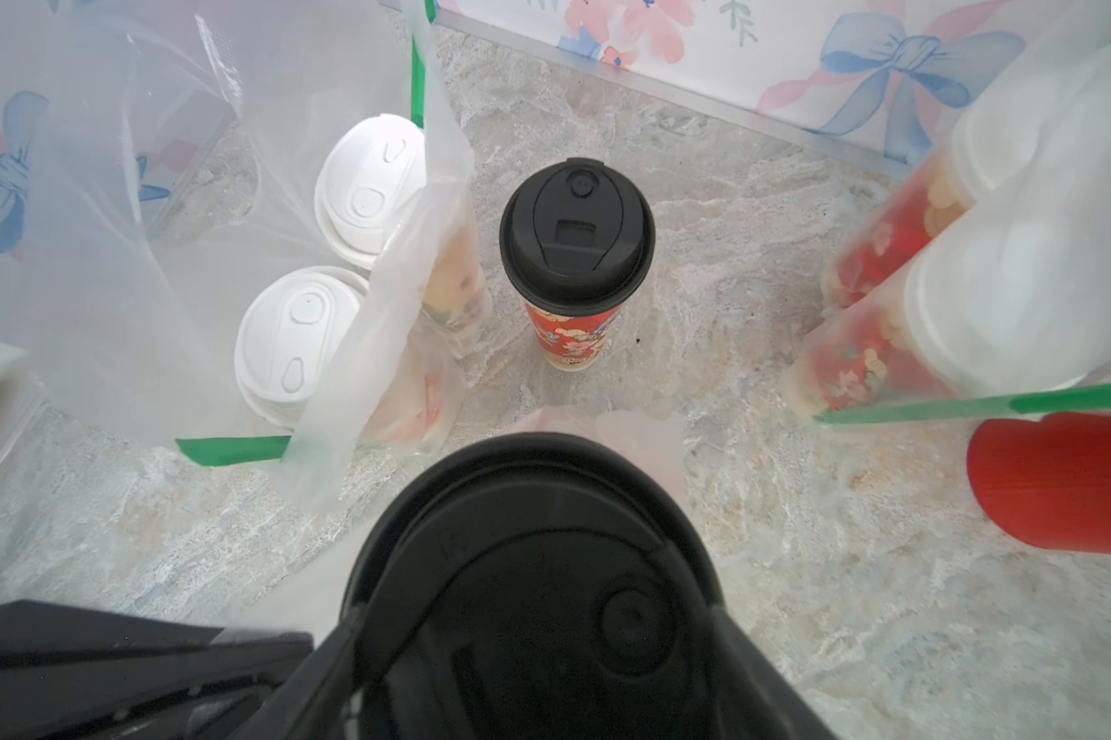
> Measure the straight-line distance from the white-lidded cup @ (372,177) to the black lid @ (576,223).
A. 7 centimeters
B. 12 centimeters
B
> What's the camera depth reading for the black lid @ (576,223)?
A. 24 centimeters
B. 48 centimeters
A
> Do you know how wide the black lid @ (576,223) is?
A. 9 centimeters
B. 5 centimeters
A
> So how far away from us is the white-lidded cup @ (372,177) in this picture?
A. 49 centimeters
B. 26 centimeters
B
